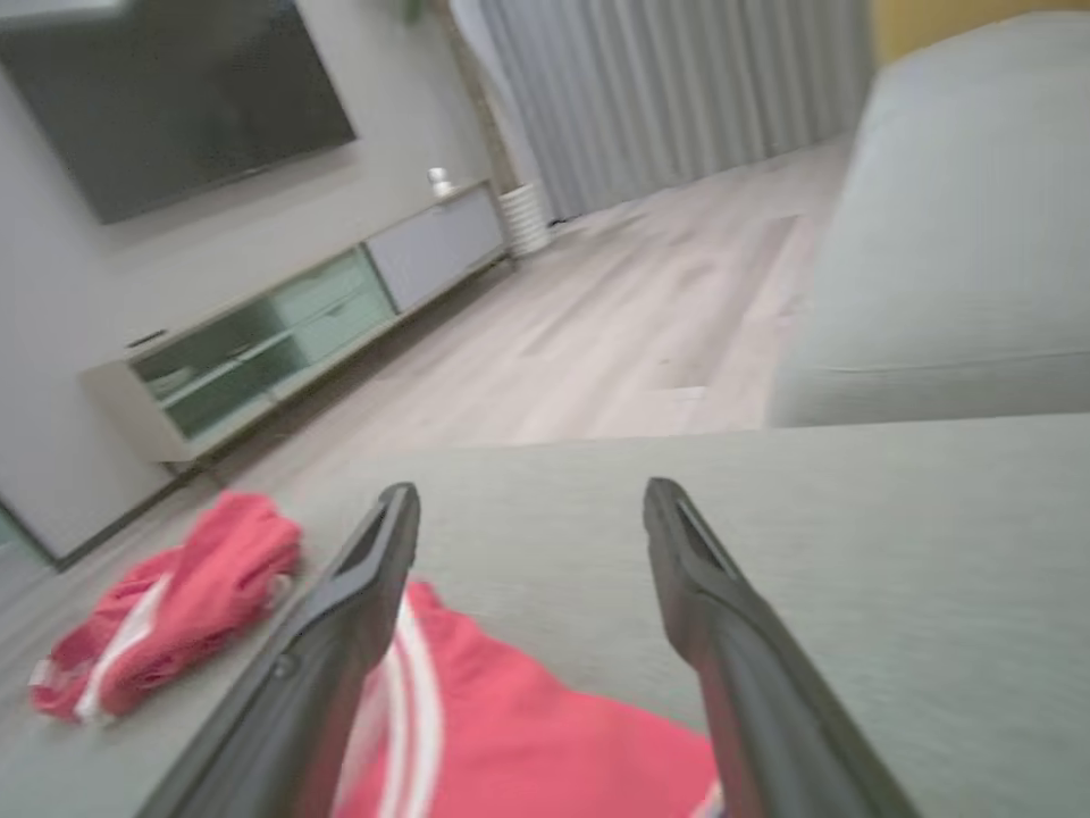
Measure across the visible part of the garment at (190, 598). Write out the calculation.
Physical span: about 19.9 cm
Edge pixels: (50, 714), (287, 519)
Span in the image = sqrt((287 - 50)^2 + (714 - 519)^2) = 307 px
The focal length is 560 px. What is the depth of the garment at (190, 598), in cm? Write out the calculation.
Distance = focal length * physical span / span in the image = 560 * 19.9 / 307 = 36.3 cm
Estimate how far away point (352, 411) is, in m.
2.015
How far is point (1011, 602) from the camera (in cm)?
18.1
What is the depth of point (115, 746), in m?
0.319
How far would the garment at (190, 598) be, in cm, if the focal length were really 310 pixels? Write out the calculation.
Distance = focal length * physical span / span in the image = 310 * 19.9 / 307 = 20.1 cm
